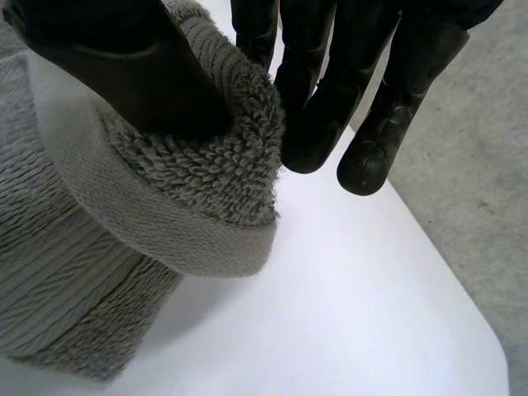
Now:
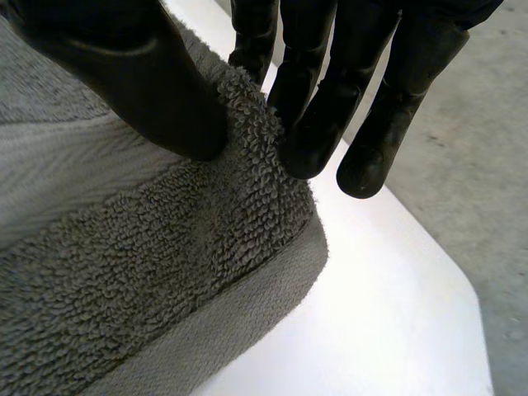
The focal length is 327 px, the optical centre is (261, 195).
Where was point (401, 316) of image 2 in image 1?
[437, 380]
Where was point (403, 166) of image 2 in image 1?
[449, 224]
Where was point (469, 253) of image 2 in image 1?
[503, 316]
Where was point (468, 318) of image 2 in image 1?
[496, 383]
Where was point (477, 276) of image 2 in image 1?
[508, 340]
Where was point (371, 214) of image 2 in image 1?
[416, 271]
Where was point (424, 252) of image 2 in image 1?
[460, 311]
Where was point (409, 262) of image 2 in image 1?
[446, 323]
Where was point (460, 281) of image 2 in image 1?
[491, 343]
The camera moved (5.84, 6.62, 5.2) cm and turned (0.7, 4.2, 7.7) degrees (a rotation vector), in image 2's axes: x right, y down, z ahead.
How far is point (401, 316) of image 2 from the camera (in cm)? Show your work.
Match in image 1: (437, 380)
Lens distortion: small
With the camera's turn undone = (437, 380) rotated by (-0.7, -4.2, -7.7) degrees = (431, 355)
Disparity in y = 355 - 316 = 39 px
Pixels from centre = 355 - 195 = 160 px
Depth = (focal length · move down - pixels from centre · move ahead) / disparity = (327 · 6.62 - 160 · 5.2) / 39 = (2164.74 - 832) / 39 = 1332.74 / 39 = 34.2 cm
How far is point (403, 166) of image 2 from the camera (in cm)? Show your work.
Match in image 1: (449, 224)
Lens distortion: small
With the camera's turn undone = (449, 224) rotated by (-0.7, -4.2, -7.7) degrees = (421, 204)
Disparity in y = 204 - 166 = 38 px
Pixels from centre = 204 - 195 = 9 px
Depth = (focal length · move down - pixels from centre · move ahead) / disparity = (327 · 6.62 - 9 · 5.2) / 38 = (2164.74 - 46.8) / 38 = 2117.94 / 38 = 55.7 cm
